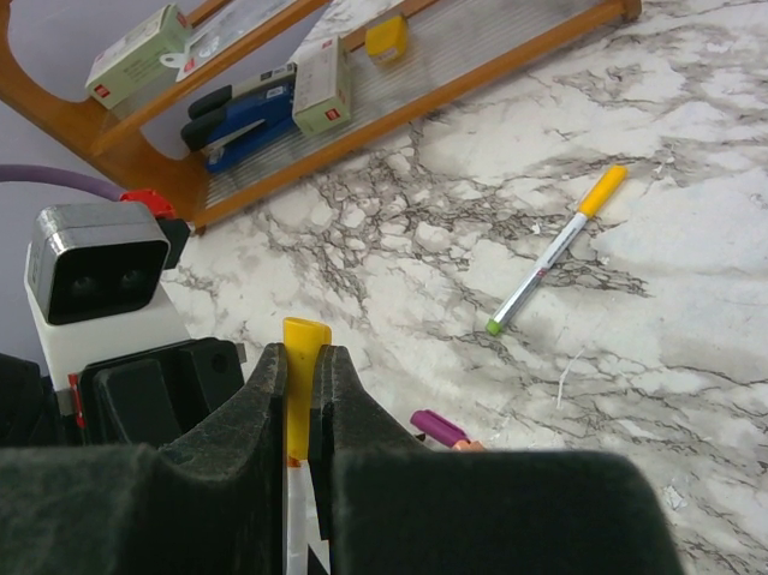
how wide is the blue stapler at x=238, y=126, more than 32 mm?
Yes
From the pen at x=614, y=177, how far is the blue stapler at x=238, y=126, in millimetres? Tell me briefly.
Estimated: 411 mm.
What's the distance to the yellow cap at x=593, y=203 from the camera position, in millimetres? Tell me briefly.
About 355 mm.
Camera distance of the pen at x=614, y=177, in millimetres? Tell me briefly.
355 mm, roughly.
What's the distance from my viewpoint to the blue stapler at x=238, y=126, in millimetres? Tell me briefly.
About 608 mm.
